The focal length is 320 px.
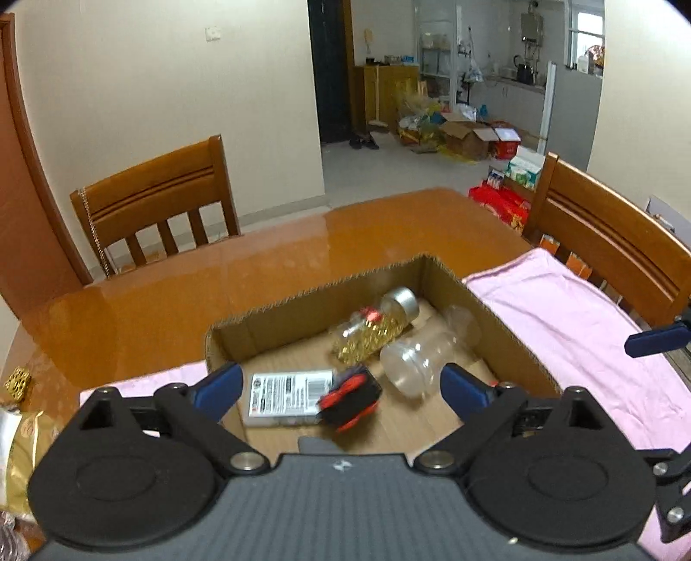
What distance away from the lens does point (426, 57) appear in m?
3.224

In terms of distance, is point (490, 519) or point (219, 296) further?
point (219, 296)

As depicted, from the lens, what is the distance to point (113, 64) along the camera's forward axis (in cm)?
109.6

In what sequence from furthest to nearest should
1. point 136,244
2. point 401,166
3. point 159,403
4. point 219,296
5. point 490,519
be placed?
point 401,166
point 136,244
point 219,296
point 159,403
point 490,519

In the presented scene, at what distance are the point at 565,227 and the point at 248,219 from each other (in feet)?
6.376

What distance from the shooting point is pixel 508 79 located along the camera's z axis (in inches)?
134.51

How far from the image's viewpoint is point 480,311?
29.3 cm

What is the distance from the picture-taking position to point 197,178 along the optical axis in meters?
0.664

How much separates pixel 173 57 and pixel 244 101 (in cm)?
53.4

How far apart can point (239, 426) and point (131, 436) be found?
0.717ft

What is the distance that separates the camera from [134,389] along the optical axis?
0.312 m

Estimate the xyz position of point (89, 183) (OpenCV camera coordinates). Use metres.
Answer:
(-1.554, -0.660, 1.448)

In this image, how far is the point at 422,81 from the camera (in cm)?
339.5

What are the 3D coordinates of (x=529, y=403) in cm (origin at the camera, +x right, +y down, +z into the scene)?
(5.9, 3.5, 8.4)

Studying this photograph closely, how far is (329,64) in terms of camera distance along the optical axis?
10.202ft

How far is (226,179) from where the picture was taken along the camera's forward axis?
68.8cm

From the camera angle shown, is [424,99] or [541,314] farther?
[424,99]

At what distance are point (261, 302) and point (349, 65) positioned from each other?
3.840 metres

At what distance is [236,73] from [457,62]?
2937mm

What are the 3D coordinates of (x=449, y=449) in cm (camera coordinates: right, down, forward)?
(2.4, 3.5, 6.2)

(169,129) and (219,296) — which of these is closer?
(219,296)

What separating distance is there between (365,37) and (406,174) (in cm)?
207.6

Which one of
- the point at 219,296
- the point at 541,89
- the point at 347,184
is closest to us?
the point at 219,296
